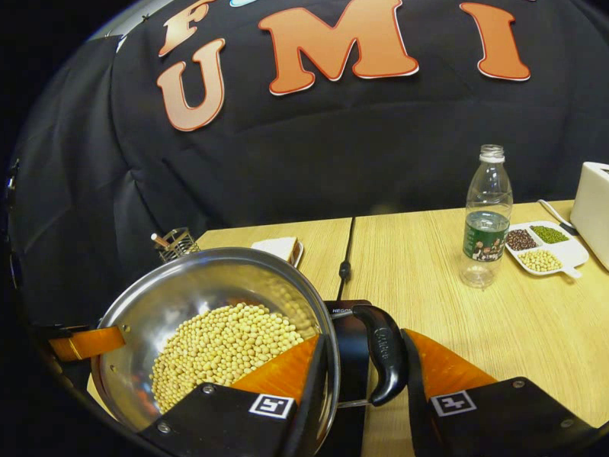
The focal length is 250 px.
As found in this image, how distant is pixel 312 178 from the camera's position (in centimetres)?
62.3

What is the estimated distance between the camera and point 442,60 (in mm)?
366

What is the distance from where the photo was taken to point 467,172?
498mm

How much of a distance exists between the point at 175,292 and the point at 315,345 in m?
0.188

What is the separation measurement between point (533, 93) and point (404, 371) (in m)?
0.731

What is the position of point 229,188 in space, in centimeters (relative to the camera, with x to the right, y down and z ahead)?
(-23.6, -13.4, 71.8)

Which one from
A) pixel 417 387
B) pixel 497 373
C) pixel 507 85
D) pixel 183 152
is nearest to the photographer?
pixel 417 387

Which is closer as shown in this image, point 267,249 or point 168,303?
point 168,303

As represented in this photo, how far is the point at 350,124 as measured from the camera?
51.9 centimetres

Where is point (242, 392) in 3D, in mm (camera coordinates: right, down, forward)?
(-28, 68, 70)

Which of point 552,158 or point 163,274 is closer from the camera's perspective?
point 163,274

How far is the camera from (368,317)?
133 millimetres

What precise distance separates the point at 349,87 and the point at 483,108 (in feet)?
1.083

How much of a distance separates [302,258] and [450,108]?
0.510 m

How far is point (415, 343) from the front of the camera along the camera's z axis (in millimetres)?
106

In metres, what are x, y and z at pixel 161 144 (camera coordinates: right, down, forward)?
(-0.528, -0.323, 0.708)

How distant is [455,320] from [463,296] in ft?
0.163

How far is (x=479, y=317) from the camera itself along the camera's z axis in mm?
232

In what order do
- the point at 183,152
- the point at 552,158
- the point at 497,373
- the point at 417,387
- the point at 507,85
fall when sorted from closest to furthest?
the point at 417,387, the point at 497,373, the point at 507,85, the point at 552,158, the point at 183,152

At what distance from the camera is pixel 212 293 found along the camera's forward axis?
0.802ft

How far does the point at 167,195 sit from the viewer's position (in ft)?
2.698

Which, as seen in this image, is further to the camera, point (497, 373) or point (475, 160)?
point (475, 160)

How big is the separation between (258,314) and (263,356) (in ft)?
0.177
